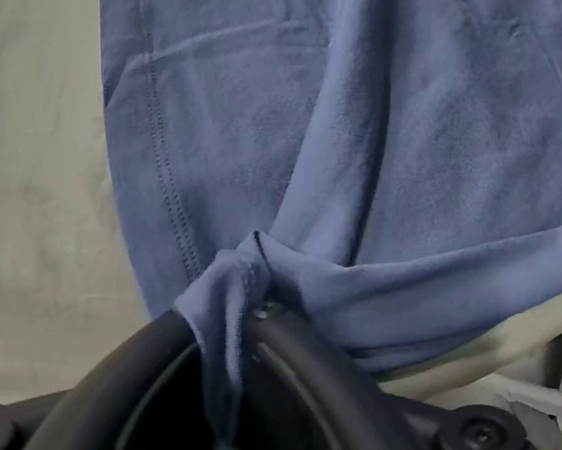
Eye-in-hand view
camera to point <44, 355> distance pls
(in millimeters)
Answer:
Somewhere near 96mm.
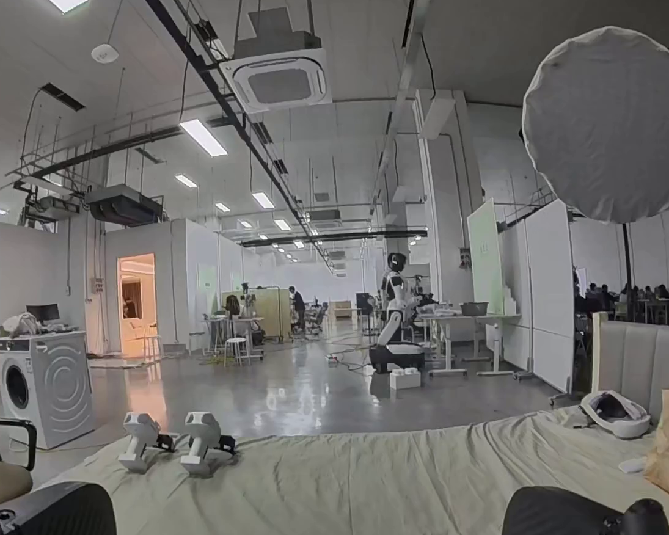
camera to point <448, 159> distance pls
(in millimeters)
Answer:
Somewhere near 6374mm.
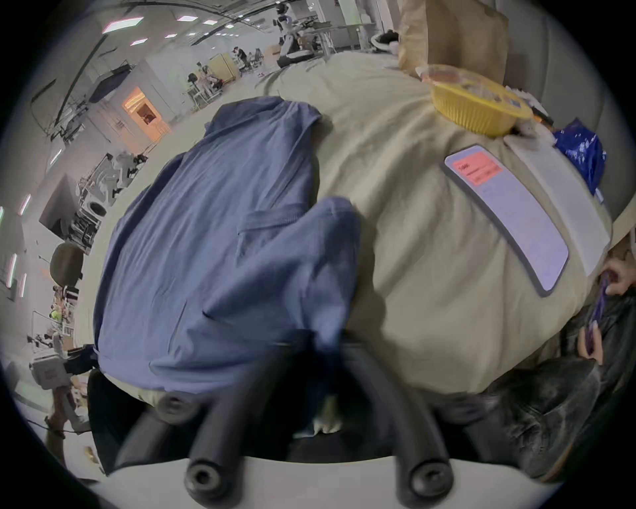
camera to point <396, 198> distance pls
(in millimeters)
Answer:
Somewhere near 145mm.
